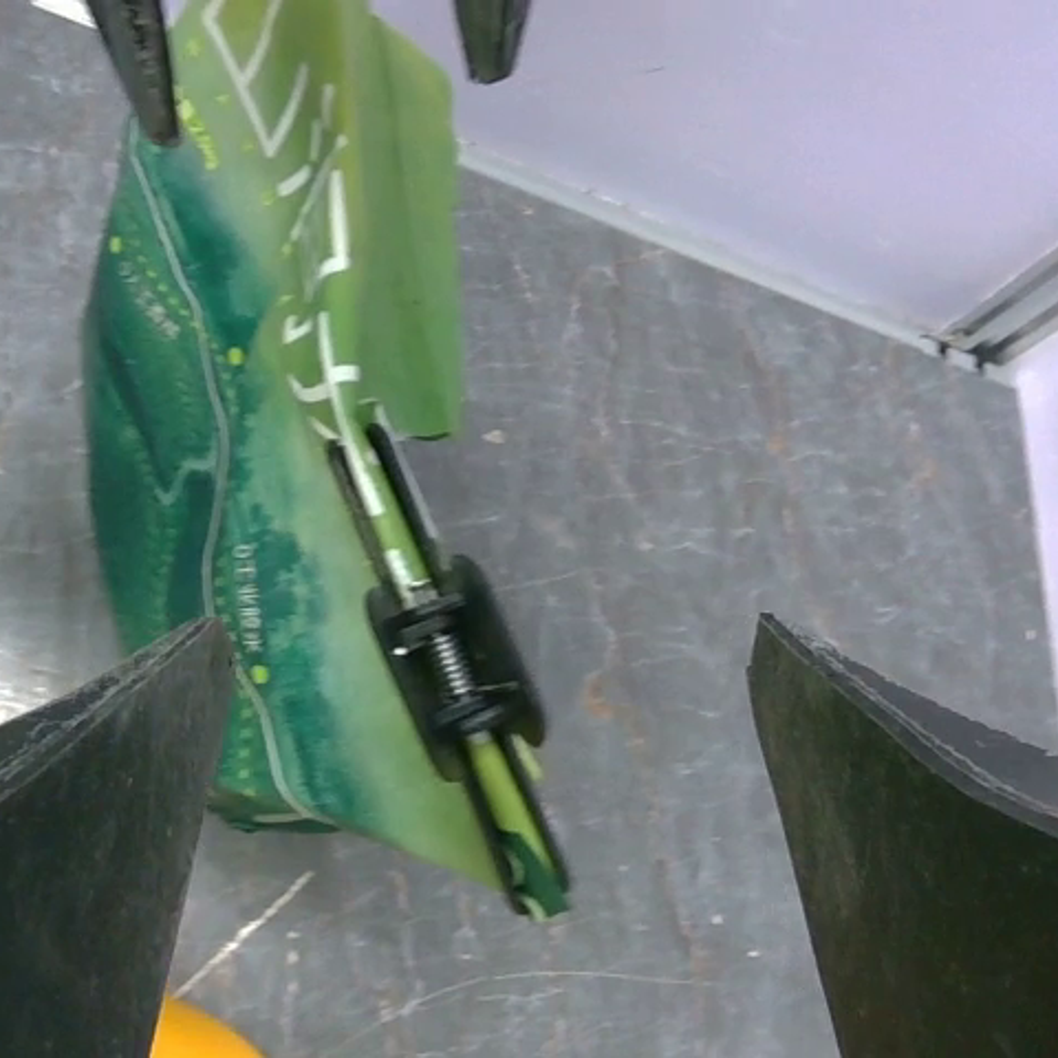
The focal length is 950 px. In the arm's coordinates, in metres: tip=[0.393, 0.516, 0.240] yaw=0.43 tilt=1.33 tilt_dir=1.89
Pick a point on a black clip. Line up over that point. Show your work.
Black clip: at (459, 653)
Where the gripper would land: (421, 690)
Error right in the image ≈ 0.005 m
Error up in the image ≈ 0.006 m
Image right, in the arm's axes = (cos(yaw), sin(yaw)) = (cos(0.43), sin(0.43)) = (0.909, 0.417)
Image up, in the arm's axes = (-sin(yaw), cos(yaw)) = (-0.417, 0.909)
Move = error right × image right + error up × image up = 0.005 × (0.909, 0.417) + 0.006 × (-0.417, 0.909) = (0.002, 0.008) m
Goal = tip + move = (0.393, 0.516) + (0.002, 0.008) = (0.395, 0.524) m
Distance to move = √(0.002² + 0.008²) = 0.008 m
Lined up already (within 0.02 m)? 0.008 < 0.02, so yes
